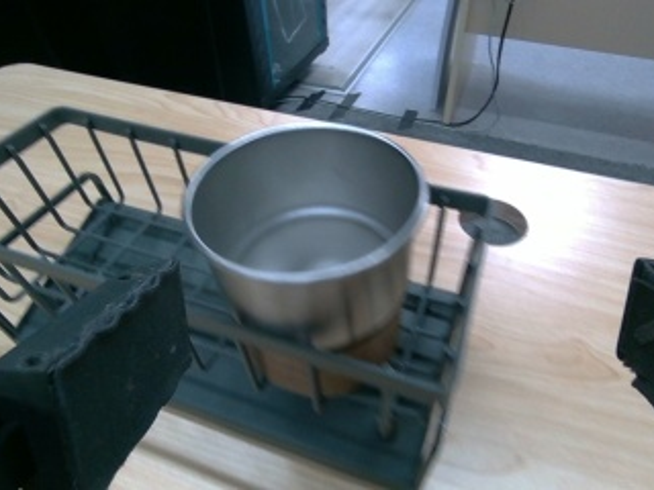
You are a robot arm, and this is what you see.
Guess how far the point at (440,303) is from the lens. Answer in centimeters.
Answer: 22.3 cm
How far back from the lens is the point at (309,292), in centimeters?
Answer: 12.3 cm
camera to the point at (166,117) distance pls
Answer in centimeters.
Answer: 43.7 cm
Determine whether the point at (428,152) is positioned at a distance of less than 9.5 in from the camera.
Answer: nope
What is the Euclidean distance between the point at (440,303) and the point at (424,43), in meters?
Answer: 2.234 m
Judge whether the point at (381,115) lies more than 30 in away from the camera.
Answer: yep
